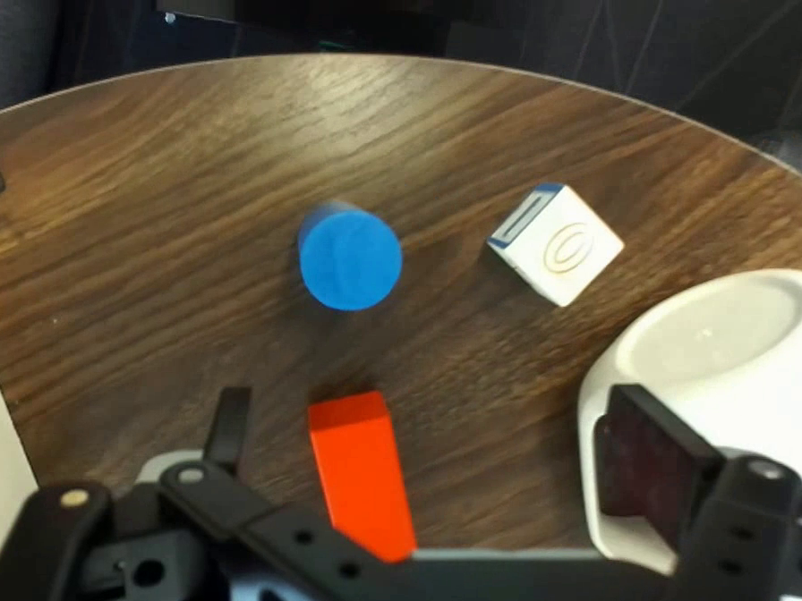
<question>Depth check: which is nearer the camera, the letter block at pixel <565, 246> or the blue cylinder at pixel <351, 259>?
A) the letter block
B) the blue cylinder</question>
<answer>B)</answer>
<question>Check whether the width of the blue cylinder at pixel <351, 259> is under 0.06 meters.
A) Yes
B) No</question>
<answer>A)</answer>
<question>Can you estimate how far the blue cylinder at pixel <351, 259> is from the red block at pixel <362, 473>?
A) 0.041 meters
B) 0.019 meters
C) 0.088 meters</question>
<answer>C)</answer>
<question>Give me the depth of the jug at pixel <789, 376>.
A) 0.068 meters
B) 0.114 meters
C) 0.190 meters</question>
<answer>C)</answer>
